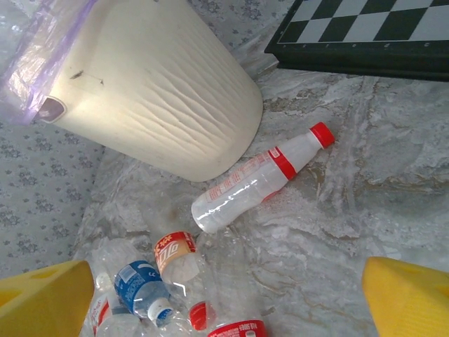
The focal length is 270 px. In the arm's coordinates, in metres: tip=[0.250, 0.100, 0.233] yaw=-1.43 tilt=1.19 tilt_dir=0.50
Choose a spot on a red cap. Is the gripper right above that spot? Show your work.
Red cap: at (320, 130)
Spot straight below the gripper: (400, 320)
Offset right in the picture: about -0.011 m
Offset up in the picture: about 0.200 m
Picture right, in the arm's axes = (cos(yaw), sin(yaw)) = (cos(-1.43), sin(-1.43)) = (0.140, -0.990)
Picture up, in the arm's axes = (-sin(yaw), cos(yaw)) = (0.990, 0.140)
Move = offset right * picture right + offset up * picture up = -0.011 * (0.140, -0.990) + 0.200 * (0.990, 0.140) = (0.196, 0.039) m
Target = tip + move = (0.250, 0.100) + (0.196, 0.039) = (0.446, 0.139) m
Length of the move = sqrt(0.196^2 + 0.039^2) = 0.200 m
Lined up (within 0.02 m)? 0.200 >= 0.02, so no
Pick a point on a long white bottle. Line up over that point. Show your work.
Long white bottle: at (265, 173)
Spot straight below the gripper: (400, 320)
Offset right in the picture: about -0.084 m
Offset up in the picture: about 0.162 m
Picture right, in the arm's axes = (cos(yaw), sin(yaw)) = (cos(-1.43), sin(-1.43)) = (0.140, -0.990)
Picture up, in the arm's axes = (-sin(yaw), cos(yaw)) = (0.990, 0.140)
Move = offset right * picture right + offset up * picture up = -0.084 * (0.140, -0.990) + 0.162 * (0.990, 0.140) = (0.149, 0.106) m
Target = tip + move = (0.250, 0.100) + (0.149, 0.106) = (0.399, 0.206) m
Length of the move = sqrt(0.149^2 + 0.106^2) = 0.183 m
Lined up before moving (within 0.02 m)? 0.183 >= 0.02, so no
